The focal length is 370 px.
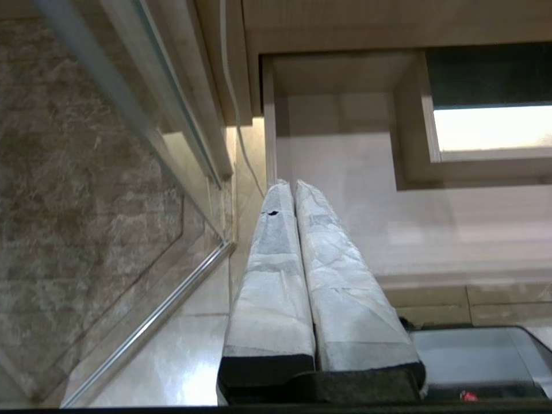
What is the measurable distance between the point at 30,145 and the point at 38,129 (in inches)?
1.96

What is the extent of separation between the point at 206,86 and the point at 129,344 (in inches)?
22.89

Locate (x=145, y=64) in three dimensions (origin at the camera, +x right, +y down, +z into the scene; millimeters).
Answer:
(-129, -139, 356)

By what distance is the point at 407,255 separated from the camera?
673 mm

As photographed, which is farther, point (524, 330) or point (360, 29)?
point (524, 330)

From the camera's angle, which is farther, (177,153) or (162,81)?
(177,153)

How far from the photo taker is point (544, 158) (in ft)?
2.036

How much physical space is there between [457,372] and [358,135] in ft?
1.491

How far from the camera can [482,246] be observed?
2.245ft

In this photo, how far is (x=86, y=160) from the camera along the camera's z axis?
3.031 feet

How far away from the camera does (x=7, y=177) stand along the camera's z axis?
2.961 ft

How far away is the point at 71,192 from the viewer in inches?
35.34

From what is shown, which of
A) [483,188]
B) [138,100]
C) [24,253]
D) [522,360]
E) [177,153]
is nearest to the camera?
[138,100]

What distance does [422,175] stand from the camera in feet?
2.200

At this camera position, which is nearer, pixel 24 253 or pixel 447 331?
pixel 447 331

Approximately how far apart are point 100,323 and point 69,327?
7.0 centimetres

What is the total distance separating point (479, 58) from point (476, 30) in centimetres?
28.8

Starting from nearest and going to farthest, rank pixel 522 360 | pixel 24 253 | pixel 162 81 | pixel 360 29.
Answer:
pixel 162 81
pixel 360 29
pixel 522 360
pixel 24 253

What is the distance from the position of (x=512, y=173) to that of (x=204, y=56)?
0.578 metres

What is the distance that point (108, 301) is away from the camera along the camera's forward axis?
82.9 centimetres

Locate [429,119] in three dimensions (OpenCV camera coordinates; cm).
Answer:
(24.2, -13.9, 60.0)

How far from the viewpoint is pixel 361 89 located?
73.4cm

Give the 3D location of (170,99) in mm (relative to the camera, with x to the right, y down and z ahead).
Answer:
(-129, -130, 442)
